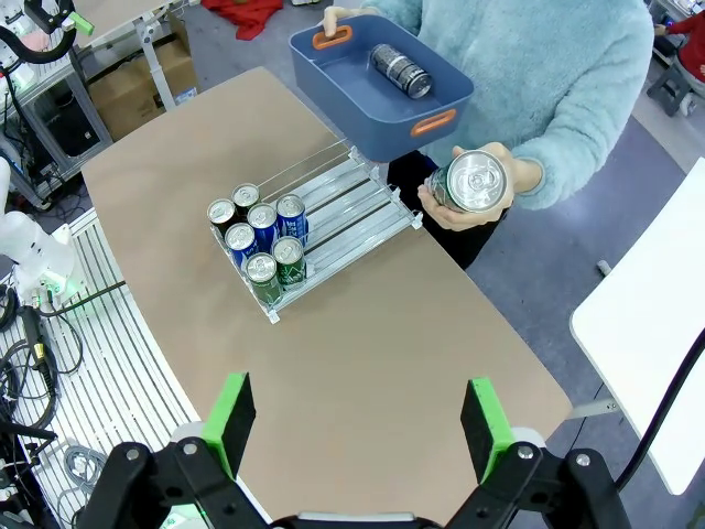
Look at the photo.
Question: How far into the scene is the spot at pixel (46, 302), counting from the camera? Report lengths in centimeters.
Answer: 81.2 cm

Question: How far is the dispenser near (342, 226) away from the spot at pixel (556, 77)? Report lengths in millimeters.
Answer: 513 mm

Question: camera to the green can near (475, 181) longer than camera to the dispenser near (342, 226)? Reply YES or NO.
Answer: NO

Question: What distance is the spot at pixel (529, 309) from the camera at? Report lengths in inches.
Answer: 69.7 in

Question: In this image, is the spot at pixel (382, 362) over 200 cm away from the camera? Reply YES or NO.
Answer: NO

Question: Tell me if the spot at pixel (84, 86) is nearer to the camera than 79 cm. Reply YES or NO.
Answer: NO

